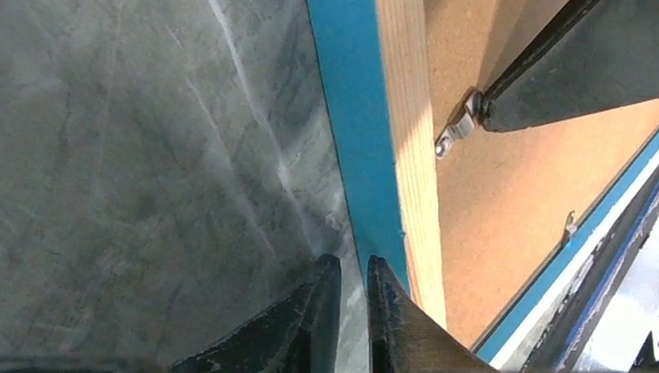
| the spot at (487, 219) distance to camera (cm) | 19.7 |
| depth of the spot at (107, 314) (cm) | 10.8 |
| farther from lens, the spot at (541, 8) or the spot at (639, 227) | spot at (639, 227) |
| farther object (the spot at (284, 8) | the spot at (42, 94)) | spot at (284, 8) |
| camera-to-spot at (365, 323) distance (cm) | 17.8 |
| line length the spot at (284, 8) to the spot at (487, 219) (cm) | 11.9 |
